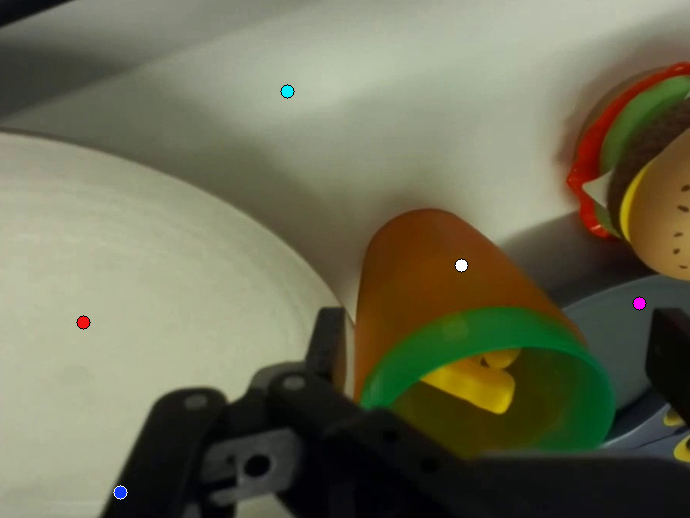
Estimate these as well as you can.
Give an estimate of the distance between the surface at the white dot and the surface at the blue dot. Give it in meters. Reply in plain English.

Measured point to point, the surface at the white dot and the surface at the blue dot are 0.119 meters apart.

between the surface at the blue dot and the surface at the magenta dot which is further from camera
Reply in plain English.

Ranking the surface at the blue dot and the surface at the magenta dot by depth, the farther comes out as the surface at the magenta dot.

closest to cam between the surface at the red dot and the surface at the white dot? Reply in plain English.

The nearer to the camera, of the surface at the red dot and the surface at the white dot, is the surface at the white dot.

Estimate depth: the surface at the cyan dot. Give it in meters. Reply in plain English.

The scene depth at the surface at the cyan dot is 0.194 meters.

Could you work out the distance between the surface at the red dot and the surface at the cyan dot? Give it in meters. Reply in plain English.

Taking depth into account, the surface at the red dot and the surface at the cyan dot are 0.128 meters apart.

